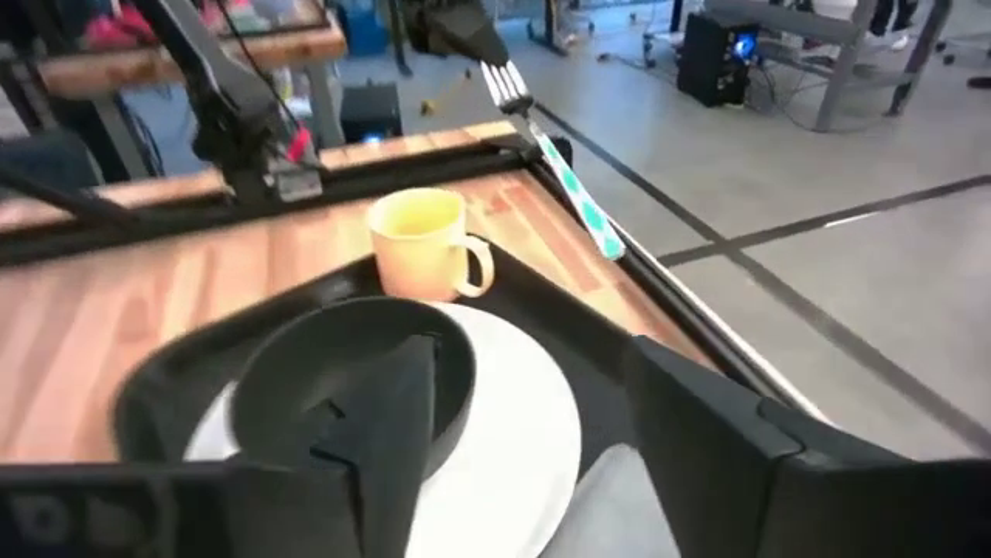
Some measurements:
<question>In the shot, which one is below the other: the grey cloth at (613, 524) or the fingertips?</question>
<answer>In the shot, the grey cloth at (613, 524) is below the fingertips.</answer>
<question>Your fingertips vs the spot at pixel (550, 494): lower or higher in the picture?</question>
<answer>In the picture, the fingertips appear higher than the spot at pixel (550, 494).</answer>
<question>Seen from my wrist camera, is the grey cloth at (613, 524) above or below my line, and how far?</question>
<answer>In the gripper frame, the vertical correction needed to align with the grey cloth at (613, 524) is 7.5 in down.</answer>
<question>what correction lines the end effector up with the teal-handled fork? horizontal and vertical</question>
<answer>Before approaching the teal-handled fork, the arm must first move 0.1 in left and 2.4 in up.</answer>
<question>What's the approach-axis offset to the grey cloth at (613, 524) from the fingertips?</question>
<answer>Ignoring sideways offset, the grey cloth at (613, 524) is ahead of the fingertips along the tool axis by 5.3 in.</answer>
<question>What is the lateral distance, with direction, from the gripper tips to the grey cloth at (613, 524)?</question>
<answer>In the left-right direction, the grey cloth at (613, 524) is displaced from the claw by 2.4 in right.</answer>
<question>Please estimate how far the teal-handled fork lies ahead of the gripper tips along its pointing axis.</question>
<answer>The teal-handled fork lies ahead of the gripper tips, along the gripper axis, by 13.6 in.</answer>
